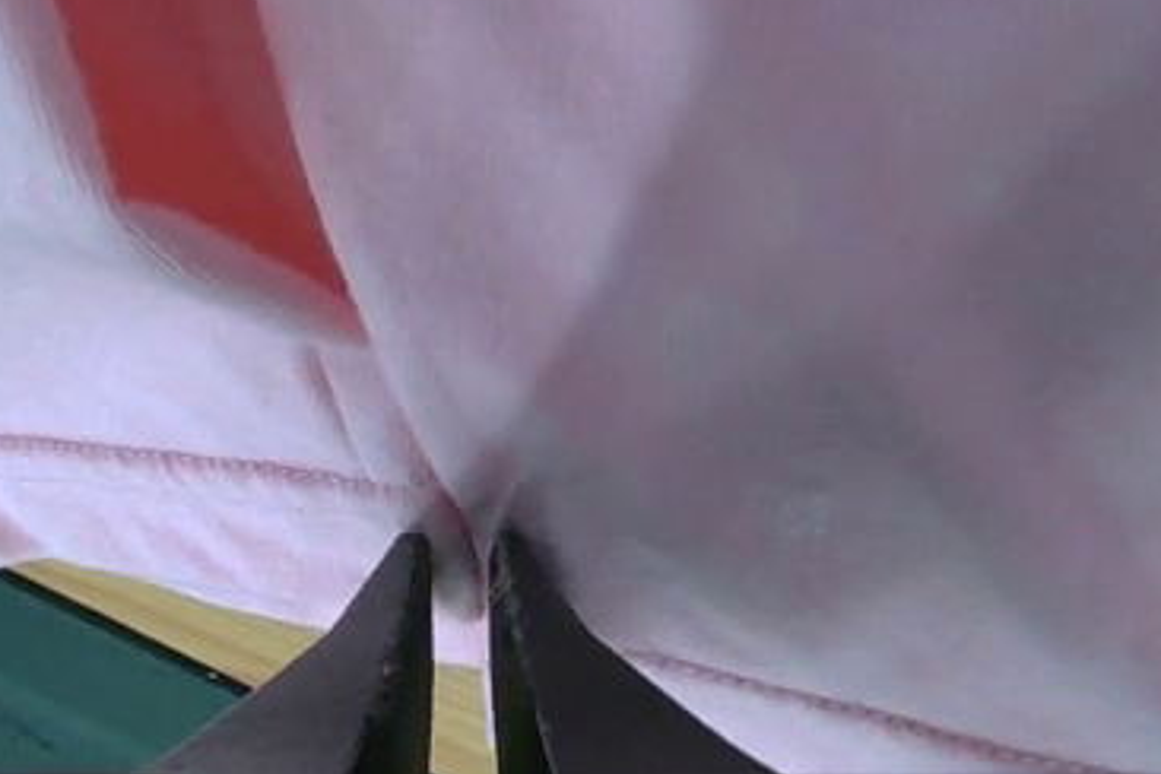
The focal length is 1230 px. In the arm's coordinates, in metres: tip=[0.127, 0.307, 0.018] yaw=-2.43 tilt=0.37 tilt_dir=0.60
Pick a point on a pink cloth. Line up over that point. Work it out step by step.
Pink cloth: pixel (842, 134)
Where the gripper would land: (462, 568)
Offset right in the image ≈ 0.031 m
Offset up in the image ≈ 0.070 m
Image right, in the arm's axes = (cos(yaw), sin(yaw)) = (cos(-2.43), sin(-2.43)) = (-0.757, -0.653)
Image up, in the arm's axes = (-sin(yaw), cos(yaw)) = (0.653, -0.757)
Move = offset right · image right + offset up · image up = 0.031 · (-0.757, -0.653) + 0.070 · (0.653, -0.757) = (0.022, -0.073) m
New position = tip + move = (0.127, 0.307) + (0.022, -0.073) = (0.149, 0.234) m
Length of the move = √(0.022² + (-0.073)²) = 0.076 m
Lined up before the move (within 0.02 m)? 0.076 ≥ 0.02, so no
